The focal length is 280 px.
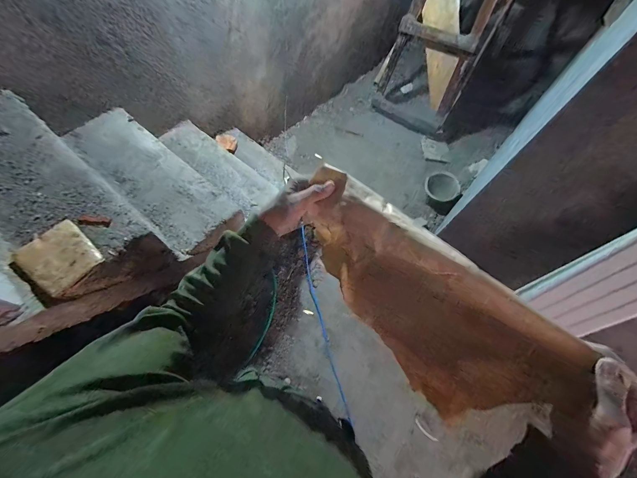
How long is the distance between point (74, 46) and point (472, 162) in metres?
2.331

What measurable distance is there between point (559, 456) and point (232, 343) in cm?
146.3

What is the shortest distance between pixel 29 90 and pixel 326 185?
1181mm

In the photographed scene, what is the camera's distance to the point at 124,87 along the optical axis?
114.9 cm

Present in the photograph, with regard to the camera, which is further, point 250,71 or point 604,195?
point 250,71

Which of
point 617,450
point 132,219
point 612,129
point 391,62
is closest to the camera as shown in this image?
point 617,450

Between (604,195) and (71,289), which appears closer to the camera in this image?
(71,289)

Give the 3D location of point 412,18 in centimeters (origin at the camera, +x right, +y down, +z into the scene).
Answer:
(65.3, -153.4, 191.5)

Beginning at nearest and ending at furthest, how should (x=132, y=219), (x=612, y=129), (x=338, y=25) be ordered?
(x=132, y=219)
(x=612, y=129)
(x=338, y=25)

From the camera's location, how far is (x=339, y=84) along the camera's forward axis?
2.364 meters

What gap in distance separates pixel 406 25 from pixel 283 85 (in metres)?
0.984

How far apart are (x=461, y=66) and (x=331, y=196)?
2.130 m

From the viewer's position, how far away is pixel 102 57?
1018 millimetres

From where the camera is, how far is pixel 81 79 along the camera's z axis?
3.347 feet

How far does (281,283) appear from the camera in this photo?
5.271 ft

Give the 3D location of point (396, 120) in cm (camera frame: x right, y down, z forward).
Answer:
(67.2, -101.6, 236.0)

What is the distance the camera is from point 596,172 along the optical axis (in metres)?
0.814

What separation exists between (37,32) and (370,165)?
1.884 m

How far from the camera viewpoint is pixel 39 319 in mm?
560

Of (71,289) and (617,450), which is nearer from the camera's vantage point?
(617,450)

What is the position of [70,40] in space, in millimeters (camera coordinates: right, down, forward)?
(-826, -660, 918)

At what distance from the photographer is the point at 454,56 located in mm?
1939

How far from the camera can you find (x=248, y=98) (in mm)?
1692
